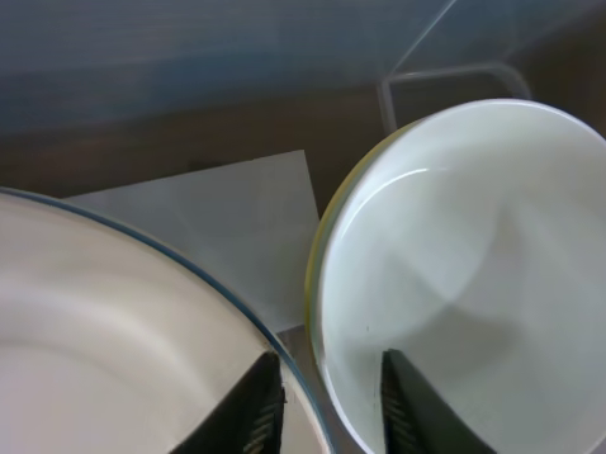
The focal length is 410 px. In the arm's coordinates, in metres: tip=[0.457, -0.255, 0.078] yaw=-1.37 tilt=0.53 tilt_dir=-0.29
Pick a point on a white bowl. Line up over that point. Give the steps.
White bowl: at (491, 264)
Spot straight below the gripper: (282, 307)
Error right in the image ≈ 0.085 m
Error up in the image ≈ 0.018 m
Image right, in the arm's axes = (cos(yaw), sin(yaw)) = (cos(-1.37), sin(-1.37)) = (0.199, -0.980)
Image up, in the arm's axes = (-sin(yaw), cos(yaw)) = (0.980, 0.199)
Move = error right × image right + error up × image up = 0.085 × (0.199, -0.980) + 0.018 × (0.980, 0.199) = (0.035, -0.080) m
Goal = tip + move = (0.457, -0.255) + (0.035, -0.080) = (0.492, -0.335) m
Length of the move = √(0.035² + (-0.080)²) = 0.087 m
Lined up to begin with (within 0.02 m)? 0.087 ≥ 0.02, so no
